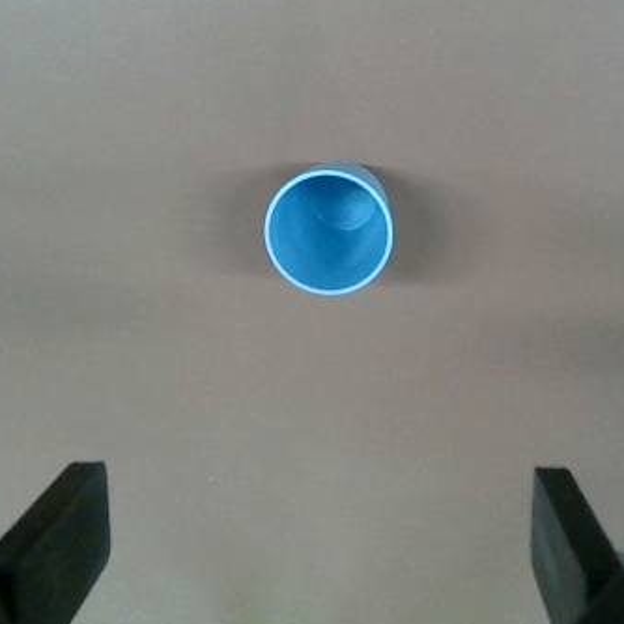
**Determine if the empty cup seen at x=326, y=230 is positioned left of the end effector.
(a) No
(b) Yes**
b

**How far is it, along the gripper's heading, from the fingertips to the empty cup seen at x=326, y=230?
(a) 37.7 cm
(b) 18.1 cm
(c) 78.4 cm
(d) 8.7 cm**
a

